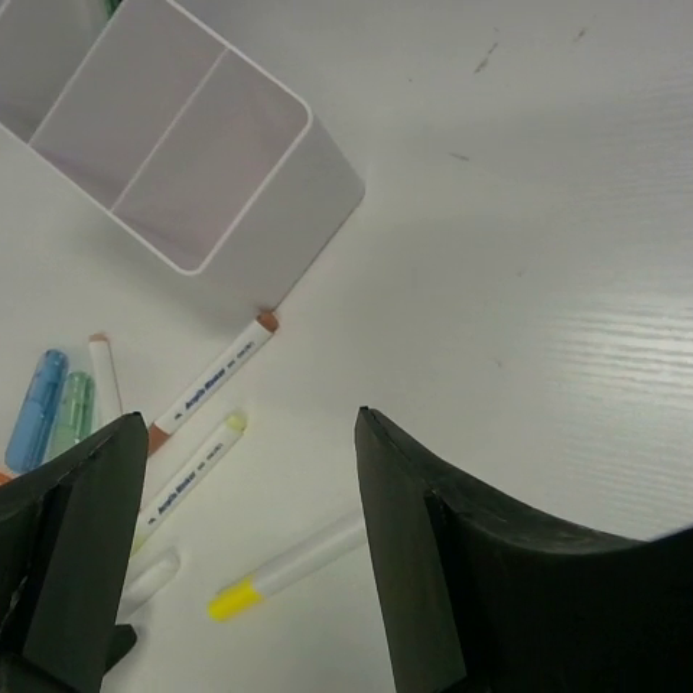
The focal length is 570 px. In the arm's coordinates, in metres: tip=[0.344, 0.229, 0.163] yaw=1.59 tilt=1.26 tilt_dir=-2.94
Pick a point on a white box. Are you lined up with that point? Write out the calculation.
White box: pixel (207, 159)
Spot straight below the gripper: (409, 477)
Offset right in the picture ~ -0.063 m
Offset up in the picture ~ 0.149 m
Picture right, in the arm's axes = (cos(yaw), sin(yaw)) = (cos(1.59), sin(1.59)) = (-0.019, 1.000)
Picture up, in the arm's axes = (-sin(yaw), cos(yaw)) = (-1.000, -0.019)
Move = offset right * picture right + offset up * picture up = -0.063 * (-0.019, 1.000) + 0.149 * (-1.000, -0.019) = (-0.148, -0.066) m
Target = tip + move = (0.344, 0.229) + (-0.148, -0.066) = (0.196, 0.163) m
Distance to move = sqrt((-0.148)**2 + (-0.066)**2) = 0.162 m
Lined up (within 0.02 m)? 0.162 >= 0.02, so no
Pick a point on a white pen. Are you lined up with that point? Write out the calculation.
White pen: pixel (233, 426)
Spot straight below the gripper: (409, 477)
Offset right in the picture ~ -0.090 m
Offset up in the picture ~ 0.032 m
Picture right, in the arm's axes = (cos(yaw), sin(yaw)) = (cos(1.59), sin(1.59)) = (-0.019, 1.000)
Picture up, in the arm's axes = (-sin(yaw), cos(yaw)) = (-1.000, -0.019)
Move = offset right * picture right + offset up * picture up = -0.090 * (-0.019, 1.000) + 0.032 * (-1.000, -0.019) = (-0.030, -0.091) m
Target = tip + move = (0.344, 0.229) + (-0.030, -0.091) = (0.314, 0.138) m
Distance to move = sqrt((-0.030)**2 + (-0.091)**2) = 0.096 m
Lined up (within 0.02 m)? 0.096 >= 0.02, so no
